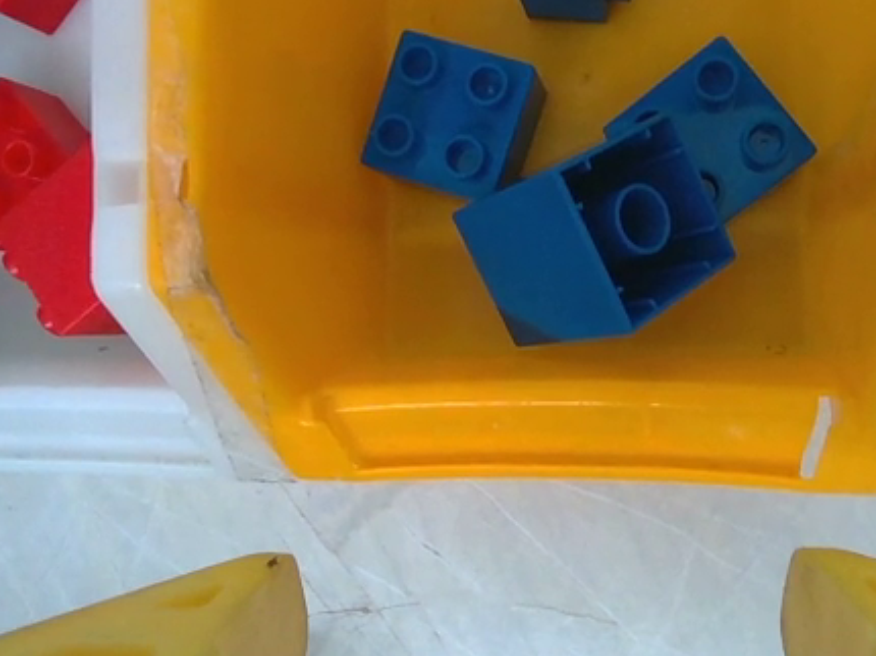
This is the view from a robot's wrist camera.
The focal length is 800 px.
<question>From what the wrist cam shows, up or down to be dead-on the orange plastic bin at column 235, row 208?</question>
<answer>up</answer>
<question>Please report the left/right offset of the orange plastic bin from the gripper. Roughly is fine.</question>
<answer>5 cm left</answer>
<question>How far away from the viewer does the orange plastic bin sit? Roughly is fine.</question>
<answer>13 cm</answer>
